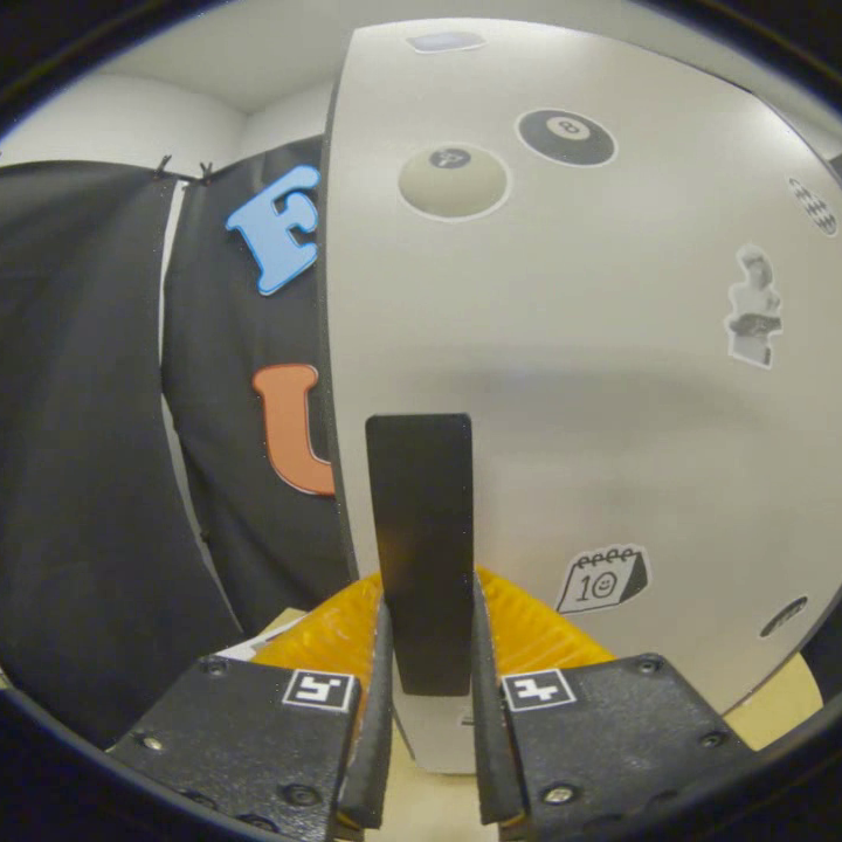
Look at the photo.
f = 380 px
Query: Can I get the width of the dark handle? Use inches.
Result: Around 1.2in
Query: Between the calendar and the pale ball, which is further from where the shot was taken?
Result: The calendar
Query: Which of the shoe cabinet door and the dark handle is the camera farther from?
Result: The shoe cabinet door
